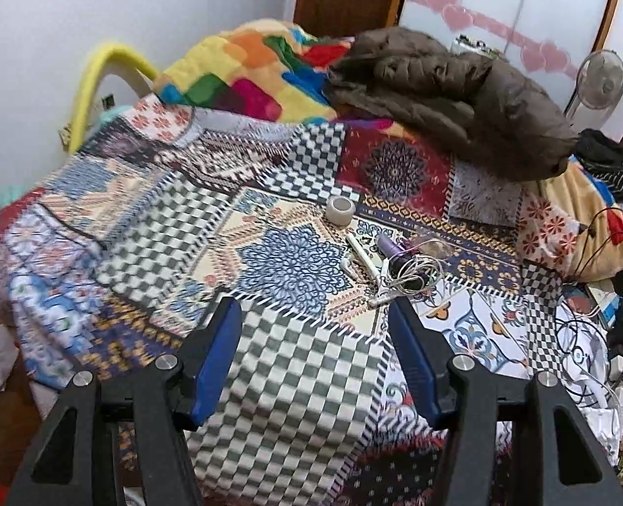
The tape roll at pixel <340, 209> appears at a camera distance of 0.413 m.
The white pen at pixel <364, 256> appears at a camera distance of 0.369 m.
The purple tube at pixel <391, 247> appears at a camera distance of 0.370 m.
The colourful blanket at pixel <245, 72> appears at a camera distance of 0.595 m.
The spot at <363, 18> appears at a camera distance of 2.013 m.
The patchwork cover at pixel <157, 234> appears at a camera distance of 0.361 m.
